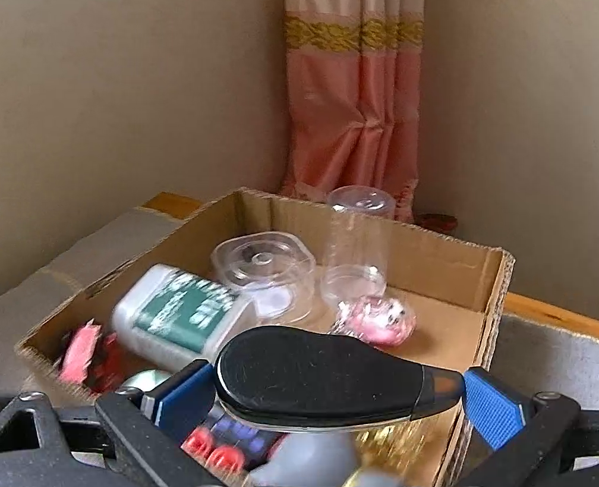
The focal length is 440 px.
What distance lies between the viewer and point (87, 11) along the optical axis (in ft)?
1.416

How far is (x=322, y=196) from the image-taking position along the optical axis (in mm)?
779

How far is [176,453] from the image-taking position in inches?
2.69

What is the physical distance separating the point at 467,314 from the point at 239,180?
0.547 meters

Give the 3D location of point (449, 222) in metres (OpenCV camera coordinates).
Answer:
(0.364, -0.054, 1.040)

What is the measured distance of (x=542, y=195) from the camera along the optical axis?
2.997ft

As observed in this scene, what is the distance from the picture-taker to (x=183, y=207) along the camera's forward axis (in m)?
0.528

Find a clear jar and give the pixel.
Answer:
(358, 245)

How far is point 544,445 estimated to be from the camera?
0.208 feet

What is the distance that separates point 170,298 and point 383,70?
1.835ft

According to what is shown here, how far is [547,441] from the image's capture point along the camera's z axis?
6.5 cm

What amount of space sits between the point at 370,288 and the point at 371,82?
18.32 inches

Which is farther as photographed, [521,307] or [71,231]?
[71,231]

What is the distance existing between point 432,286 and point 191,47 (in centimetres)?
48.7

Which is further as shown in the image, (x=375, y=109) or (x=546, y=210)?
(x=546, y=210)

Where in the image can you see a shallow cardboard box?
(492, 287)

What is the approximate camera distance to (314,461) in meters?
0.196

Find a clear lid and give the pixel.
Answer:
(260,266)

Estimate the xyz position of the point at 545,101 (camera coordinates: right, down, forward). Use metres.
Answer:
(0.522, -0.315, 0.816)

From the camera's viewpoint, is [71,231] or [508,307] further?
[71,231]

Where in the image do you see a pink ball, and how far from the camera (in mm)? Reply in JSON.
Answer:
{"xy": [376, 317], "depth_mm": 302}
